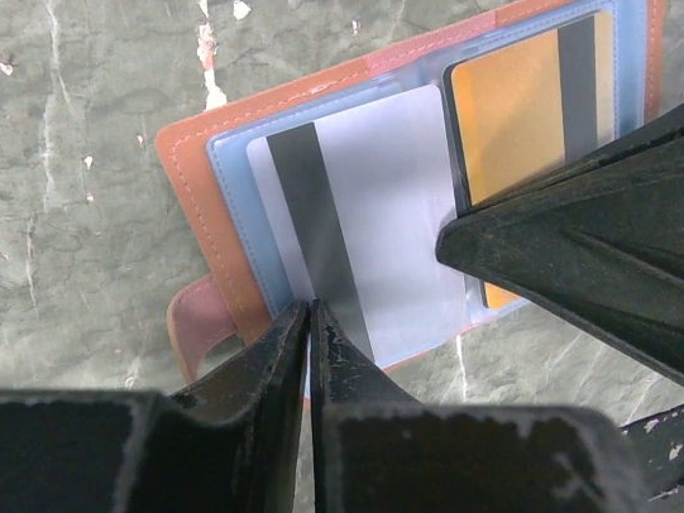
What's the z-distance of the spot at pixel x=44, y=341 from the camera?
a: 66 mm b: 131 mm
b
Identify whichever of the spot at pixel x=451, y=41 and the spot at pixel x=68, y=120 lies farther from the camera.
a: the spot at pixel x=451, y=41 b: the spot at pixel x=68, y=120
a
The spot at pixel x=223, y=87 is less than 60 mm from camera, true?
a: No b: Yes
a
